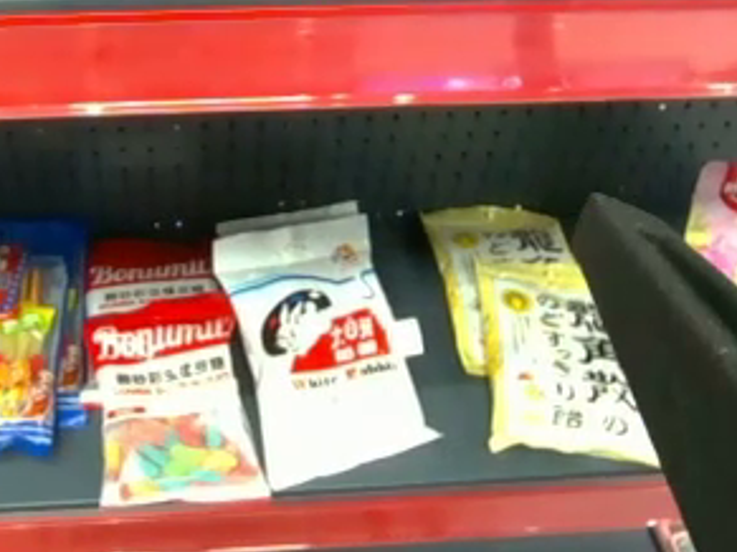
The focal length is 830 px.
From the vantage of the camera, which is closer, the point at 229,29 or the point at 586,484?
the point at 229,29

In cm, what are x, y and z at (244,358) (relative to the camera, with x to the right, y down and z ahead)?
(-10.3, 6.8, 67.6)

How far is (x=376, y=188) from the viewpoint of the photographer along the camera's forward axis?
812mm

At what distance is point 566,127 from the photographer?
0.809 meters

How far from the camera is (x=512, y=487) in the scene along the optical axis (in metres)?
0.675

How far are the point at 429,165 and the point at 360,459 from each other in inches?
11.69

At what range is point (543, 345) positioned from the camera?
0.733m

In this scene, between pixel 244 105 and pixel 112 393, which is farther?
pixel 112 393

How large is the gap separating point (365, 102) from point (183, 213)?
47.2cm

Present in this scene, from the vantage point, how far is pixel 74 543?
0.583 meters

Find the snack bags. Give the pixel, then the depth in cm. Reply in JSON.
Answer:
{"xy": [148, 358], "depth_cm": 63.7}

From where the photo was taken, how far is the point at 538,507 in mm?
688

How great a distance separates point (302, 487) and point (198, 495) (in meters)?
0.080

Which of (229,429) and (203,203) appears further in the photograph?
(203,203)

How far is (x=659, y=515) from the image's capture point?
71.9cm

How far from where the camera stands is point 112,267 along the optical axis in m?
0.735

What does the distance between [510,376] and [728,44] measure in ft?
1.258

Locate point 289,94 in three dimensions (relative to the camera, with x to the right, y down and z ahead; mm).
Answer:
(-32, -72, 328)
